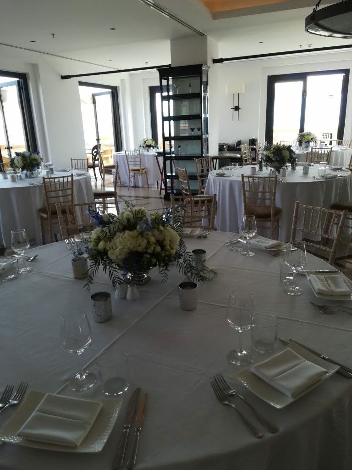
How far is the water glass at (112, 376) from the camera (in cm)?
97.4
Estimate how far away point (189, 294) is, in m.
1.352
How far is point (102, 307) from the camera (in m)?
1.296
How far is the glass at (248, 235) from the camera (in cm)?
191.4
